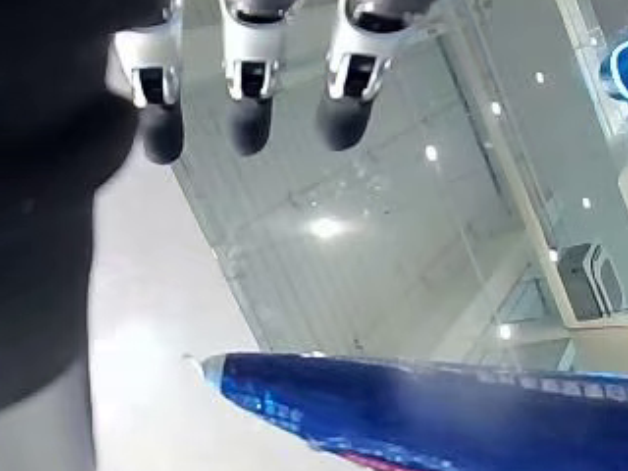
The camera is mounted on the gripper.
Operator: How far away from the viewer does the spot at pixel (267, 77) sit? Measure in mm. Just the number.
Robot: 175
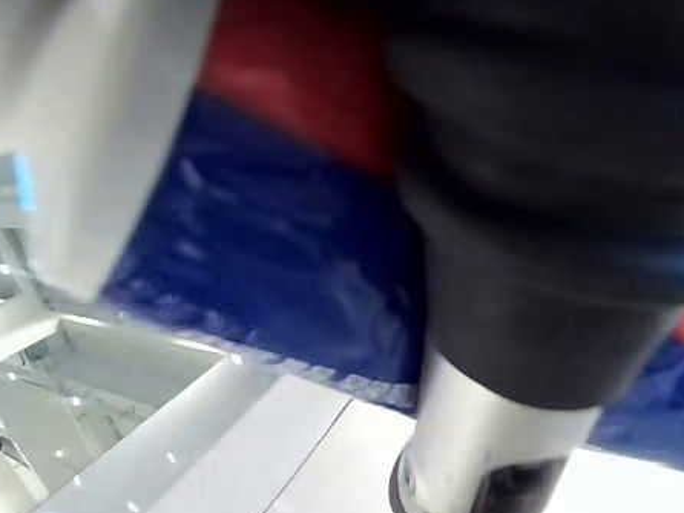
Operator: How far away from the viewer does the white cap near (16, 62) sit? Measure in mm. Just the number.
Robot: 59
